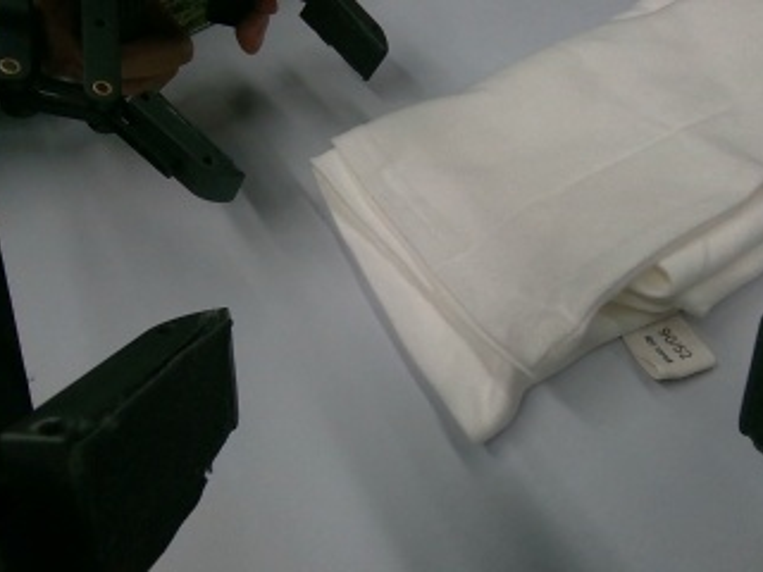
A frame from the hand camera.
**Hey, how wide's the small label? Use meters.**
To fit around the small label, the fingers should spread 0.022 m.

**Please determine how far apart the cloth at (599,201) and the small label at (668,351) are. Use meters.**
The segment joining the cloth and the small label has a length of 0.053 m.

